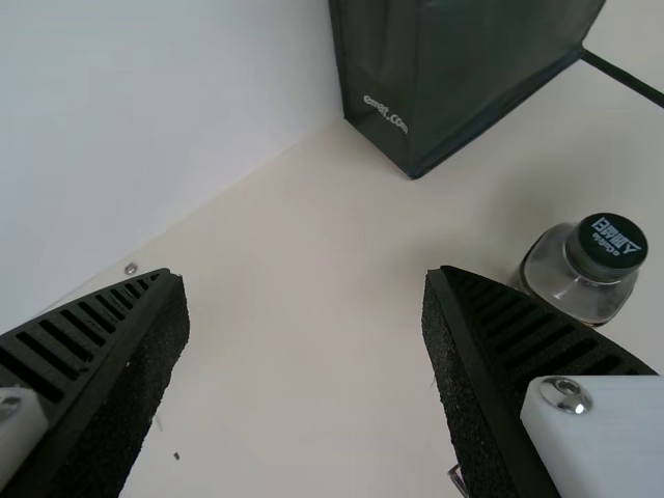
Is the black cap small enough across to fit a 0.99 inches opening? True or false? False.
